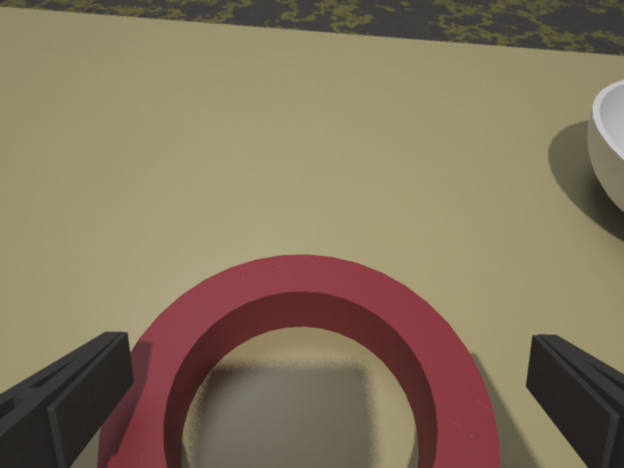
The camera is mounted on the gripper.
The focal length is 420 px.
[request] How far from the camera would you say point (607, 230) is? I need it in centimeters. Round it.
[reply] 20cm
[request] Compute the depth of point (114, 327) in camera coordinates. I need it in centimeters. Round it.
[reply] 16cm
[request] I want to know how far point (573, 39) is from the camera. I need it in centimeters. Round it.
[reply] 179cm
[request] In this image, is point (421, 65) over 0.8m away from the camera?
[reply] no
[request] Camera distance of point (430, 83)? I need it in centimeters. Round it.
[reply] 29cm
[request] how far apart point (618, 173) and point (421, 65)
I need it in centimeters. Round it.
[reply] 17cm
